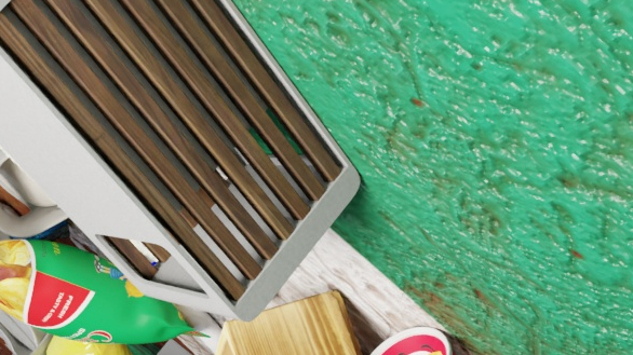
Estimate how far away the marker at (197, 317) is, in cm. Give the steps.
Edge pixels: (163, 262), (217, 344)
Physical span across the line of sight ≈ 10.2 cm
Apparent span = √((217 − 163)² + (344 − 262)²) = 98 px
Focal length ≈ 990 px
Distance from the camera = focal length × physical span ÷ apparent span = 990 × 10.2 ÷ 98 = 103.0 cm
